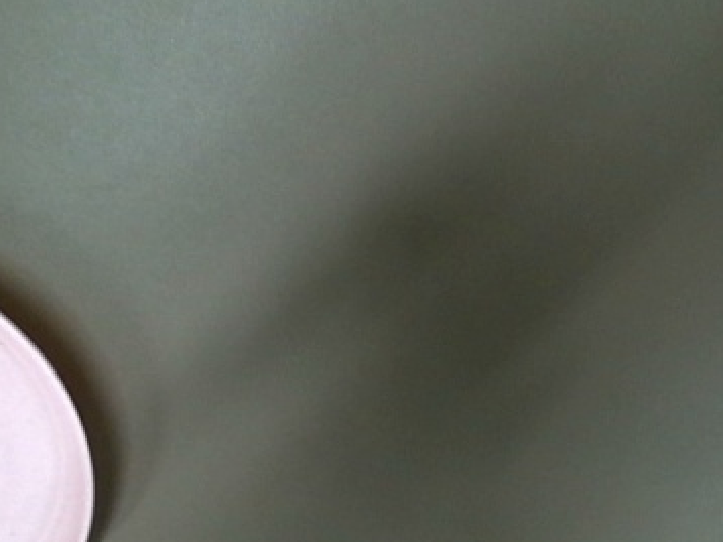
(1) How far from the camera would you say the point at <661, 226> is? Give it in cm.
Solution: 33.6cm.
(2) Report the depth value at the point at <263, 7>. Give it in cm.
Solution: 30.6cm.
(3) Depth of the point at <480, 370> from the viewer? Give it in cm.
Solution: 34.8cm.
